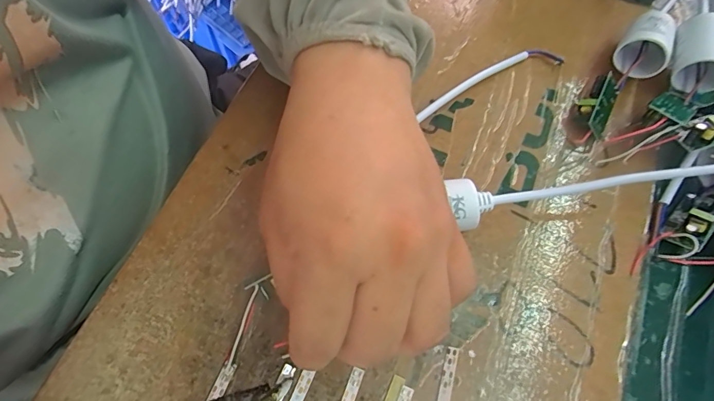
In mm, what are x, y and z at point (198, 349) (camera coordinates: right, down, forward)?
(-80, 76, 206)

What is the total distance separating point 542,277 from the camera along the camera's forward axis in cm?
22.3

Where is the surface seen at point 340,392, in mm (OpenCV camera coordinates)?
(-8, 94, 201)

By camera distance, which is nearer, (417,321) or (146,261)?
(417,321)

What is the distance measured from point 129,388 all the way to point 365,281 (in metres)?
0.139

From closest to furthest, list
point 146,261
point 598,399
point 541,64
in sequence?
point 598,399, point 146,261, point 541,64

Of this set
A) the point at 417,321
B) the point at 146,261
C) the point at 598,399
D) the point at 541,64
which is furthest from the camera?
the point at 541,64

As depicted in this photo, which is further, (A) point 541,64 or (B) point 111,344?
(A) point 541,64

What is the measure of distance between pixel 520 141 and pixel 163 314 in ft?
0.756

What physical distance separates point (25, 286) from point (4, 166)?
0.203 feet

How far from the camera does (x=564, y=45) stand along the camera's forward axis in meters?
0.287

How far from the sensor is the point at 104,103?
22.6 centimetres

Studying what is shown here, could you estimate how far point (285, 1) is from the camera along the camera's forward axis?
0.184 metres

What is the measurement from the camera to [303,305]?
149 millimetres

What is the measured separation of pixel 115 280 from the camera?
21.9 cm

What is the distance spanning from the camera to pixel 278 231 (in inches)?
6.58

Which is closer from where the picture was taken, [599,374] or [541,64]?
[599,374]

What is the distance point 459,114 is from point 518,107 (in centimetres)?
3.9

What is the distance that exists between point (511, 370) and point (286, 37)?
7.64 inches

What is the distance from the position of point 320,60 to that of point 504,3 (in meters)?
0.202

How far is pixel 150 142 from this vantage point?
257 mm

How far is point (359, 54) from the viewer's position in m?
0.175

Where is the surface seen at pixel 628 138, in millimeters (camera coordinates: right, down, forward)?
(155, -35, 232)
